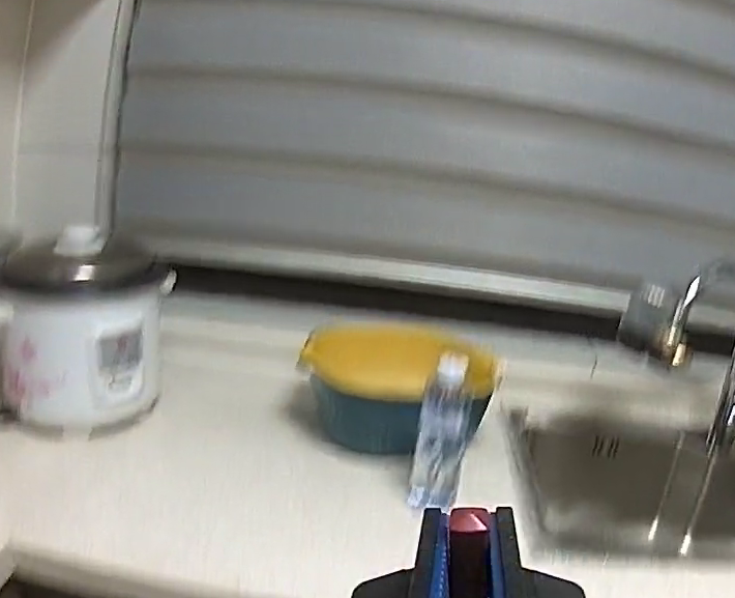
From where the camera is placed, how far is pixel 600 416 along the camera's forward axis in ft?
3.387

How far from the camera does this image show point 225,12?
40.21 inches

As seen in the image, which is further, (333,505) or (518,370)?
(518,370)

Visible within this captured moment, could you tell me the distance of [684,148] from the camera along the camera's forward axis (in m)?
1.000

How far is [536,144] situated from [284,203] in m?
0.440

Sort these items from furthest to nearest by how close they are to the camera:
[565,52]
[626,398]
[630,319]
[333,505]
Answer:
[626,398] → [565,52] → [630,319] → [333,505]

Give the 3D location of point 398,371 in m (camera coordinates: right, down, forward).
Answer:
(0.046, 0.110, 0.968)

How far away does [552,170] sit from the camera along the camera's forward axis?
1035 mm

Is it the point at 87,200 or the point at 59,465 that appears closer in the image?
the point at 59,465

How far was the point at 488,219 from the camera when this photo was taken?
1.065 metres

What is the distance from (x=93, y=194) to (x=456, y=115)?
25.78 inches

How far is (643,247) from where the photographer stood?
1.050 metres

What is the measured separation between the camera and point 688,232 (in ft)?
3.393

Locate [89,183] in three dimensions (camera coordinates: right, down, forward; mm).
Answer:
(-511, -215, 1076)

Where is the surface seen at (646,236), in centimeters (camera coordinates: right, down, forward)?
(48.7, -11.7, 104.5)

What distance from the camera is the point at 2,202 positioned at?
3.476ft

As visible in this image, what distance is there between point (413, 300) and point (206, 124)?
0.486 metres

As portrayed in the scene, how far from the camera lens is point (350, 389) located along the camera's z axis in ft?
2.573

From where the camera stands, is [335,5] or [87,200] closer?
[335,5]

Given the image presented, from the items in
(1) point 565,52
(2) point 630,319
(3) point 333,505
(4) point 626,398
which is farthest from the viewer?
(4) point 626,398

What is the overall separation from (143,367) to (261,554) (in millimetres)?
333

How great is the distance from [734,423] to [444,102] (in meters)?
0.737

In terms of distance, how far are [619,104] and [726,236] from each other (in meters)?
0.316
